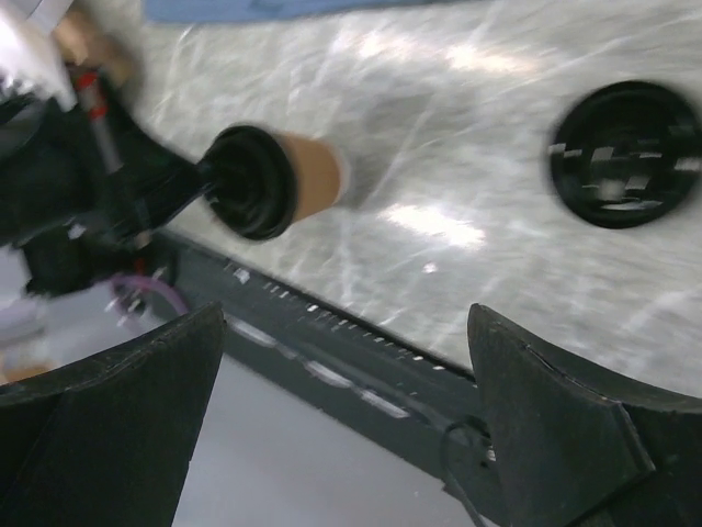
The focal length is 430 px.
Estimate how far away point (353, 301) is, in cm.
42.2
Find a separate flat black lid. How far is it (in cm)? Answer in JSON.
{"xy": [625, 154], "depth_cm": 26.7}
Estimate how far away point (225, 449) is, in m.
0.58
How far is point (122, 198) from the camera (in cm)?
24.7
